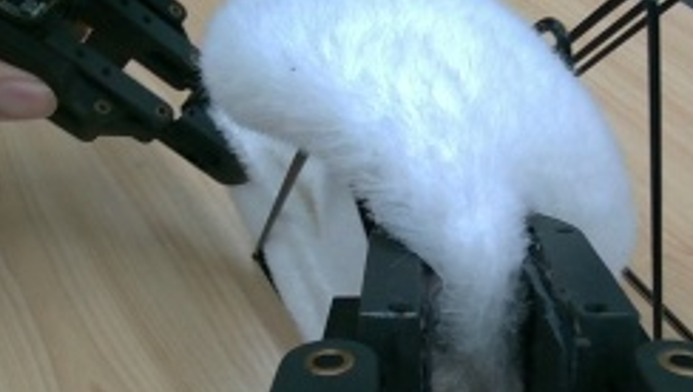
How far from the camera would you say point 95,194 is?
35.2 cm

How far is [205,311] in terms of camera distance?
303 mm

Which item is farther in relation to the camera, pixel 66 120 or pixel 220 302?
pixel 220 302

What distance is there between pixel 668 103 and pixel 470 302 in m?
0.357

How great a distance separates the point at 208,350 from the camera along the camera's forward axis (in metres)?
0.290

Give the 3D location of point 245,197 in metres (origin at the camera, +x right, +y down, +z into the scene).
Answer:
(-0.043, 0.001, 0.280)

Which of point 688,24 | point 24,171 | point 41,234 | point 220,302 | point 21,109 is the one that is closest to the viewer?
point 21,109

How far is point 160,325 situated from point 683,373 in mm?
271

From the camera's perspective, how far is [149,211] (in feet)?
1.125

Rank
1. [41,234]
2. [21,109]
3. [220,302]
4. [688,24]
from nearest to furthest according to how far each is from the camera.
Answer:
[21,109], [220,302], [41,234], [688,24]

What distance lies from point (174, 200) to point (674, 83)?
0.325 metres

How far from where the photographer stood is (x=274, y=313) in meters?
0.301

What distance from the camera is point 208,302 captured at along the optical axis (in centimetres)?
30.6

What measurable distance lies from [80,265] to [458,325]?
0.901ft

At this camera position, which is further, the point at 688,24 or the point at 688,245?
the point at 688,24

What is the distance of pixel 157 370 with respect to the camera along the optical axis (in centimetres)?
28.5

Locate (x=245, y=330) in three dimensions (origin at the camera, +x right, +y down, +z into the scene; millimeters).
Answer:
(-47, 64, 296)

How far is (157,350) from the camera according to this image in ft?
0.957

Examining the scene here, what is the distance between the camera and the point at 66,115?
0.237 m

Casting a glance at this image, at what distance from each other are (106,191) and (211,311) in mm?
100

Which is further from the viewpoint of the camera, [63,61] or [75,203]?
[75,203]

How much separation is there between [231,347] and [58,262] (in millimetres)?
103

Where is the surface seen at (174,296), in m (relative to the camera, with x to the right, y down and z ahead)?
(-0.082, 0.049, 0.309)
